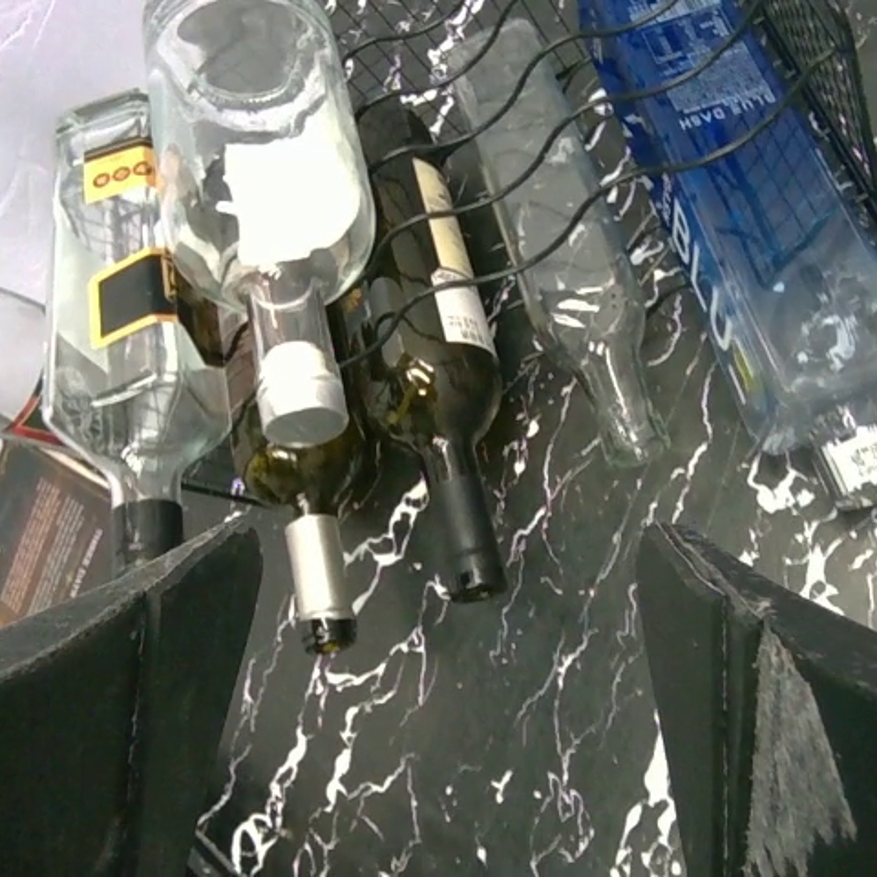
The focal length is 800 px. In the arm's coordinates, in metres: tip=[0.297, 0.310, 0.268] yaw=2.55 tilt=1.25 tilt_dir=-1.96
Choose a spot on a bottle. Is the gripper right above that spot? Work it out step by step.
Bottle: at (428, 369)
Spot straight below the gripper: (751, 638)
Offset right in the picture ≈ -0.124 m
Offset up in the picture ≈ 0.130 m
Picture right, in the arm's axes = (cos(yaw), sin(yaw)) = (cos(2.55), sin(2.55)) = (-0.830, 0.558)
Picture up, in the arm's axes = (-sin(yaw), cos(yaw)) = (-0.558, -0.830)
Move = offset right · picture right + offset up · picture up = -0.124 · (-0.830, 0.558) + 0.130 · (-0.558, -0.830) = (0.030, -0.177) m
New position = tip + move = (0.297, 0.310) + (0.030, -0.177) = (0.327, 0.133) m
Length of the move = √(0.030² + (-0.177)²) = 0.180 m
Lined up (within 0.02 m)? 0.180 ≥ 0.02, so no
